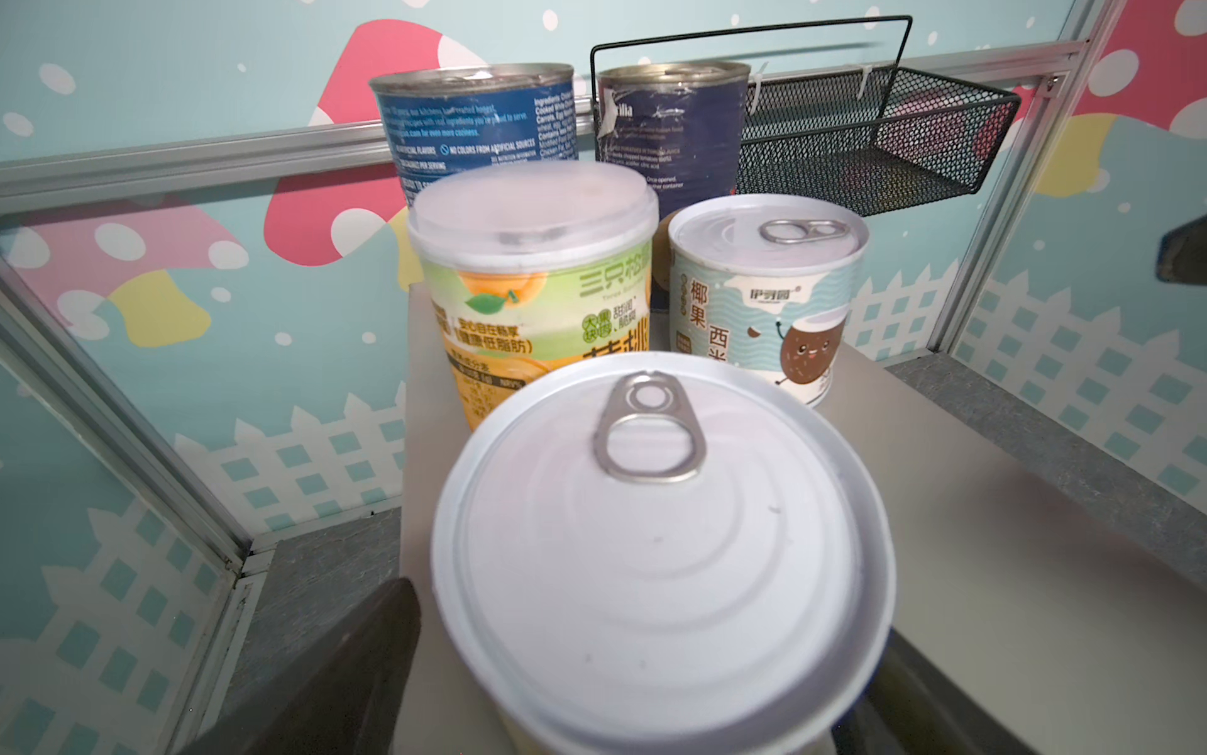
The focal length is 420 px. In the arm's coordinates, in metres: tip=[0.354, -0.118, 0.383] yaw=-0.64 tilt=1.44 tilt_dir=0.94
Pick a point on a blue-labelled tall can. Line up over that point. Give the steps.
Blue-labelled tall can: at (672, 108)
Where the gripper would land: (608, 607)
Gap right in the picture ~ 0.034 m
Gap up in the picture ~ 0.160 m
Picture right, in the arm's axes = (cos(yaw), sin(yaw)) = (cos(-0.64), sin(-0.64)) = (0.802, -0.597)
Picture up, in the arm's axes = (-sin(yaw), cos(yaw)) = (0.597, 0.802)
Move = gap right * picture right + gap up * picture up = 0.034 * (0.802, -0.597) + 0.160 * (0.597, 0.802) = (0.123, 0.108) m
Target = tip + move = (0.354, -0.118) + (0.123, 0.108) = (0.477, -0.010) m
Length of the move = sqrt(0.123**2 + 0.108**2) = 0.164 m
Lined up before moving (within 0.02 m)? 0.164 >= 0.02, so no
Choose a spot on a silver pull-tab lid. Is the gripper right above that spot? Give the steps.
Silver pull-tab lid: at (647, 394)
Where the gripper would land: (608, 607)
Gap right in the picture ~ 0.012 m
Gap up in the picture ~ 0.026 m
Picture right, in the arm's axes = (cos(yaw), sin(yaw)) = (cos(-0.64), sin(-0.64)) = (0.802, -0.597)
Picture up, in the arm's axes = (-sin(yaw), cos(yaw)) = (0.597, 0.802)
Move = gap right * picture right + gap up * picture up = 0.012 * (0.802, -0.597) + 0.026 * (0.597, 0.802) = (0.025, 0.014) m
Target = tip + move = (0.354, -0.118) + (0.025, 0.014) = (0.379, -0.104) m
Length of the move = sqrt(0.025**2 + 0.014**2) = 0.029 m
Lined up (within 0.02 m)? 0.029 >= 0.02, so no
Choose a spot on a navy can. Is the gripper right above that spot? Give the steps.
Navy can: at (475, 116)
Where the gripper would land: (608, 607)
Gap right in the picture ~ -0.043 m
Gap up in the picture ~ 0.129 m
Picture right, in the arm's axes = (cos(yaw), sin(yaw)) = (cos(-0.64), sin(-0.64)) = (0.802, -0.597)
Picture up, in the arm's axes = (-sin(yaw), cos(yaw)) = (0.597, 0.802)
Move = gap right * picture right + gap up * picture up = -0.043 * (0.802, -0.597) + 0.129 * (0.597, 0.802) = (0.043, 0.129) m
Target = tip + move = (0.354, -0.118) + (0.043, 0.129) = (0.397, 0.011) m
Length of the move = sqrt(0.043**2 + 0.129**2) = 0.136 m
Lined up (within 0.02 m)? 0.136 >= 0.02, so no
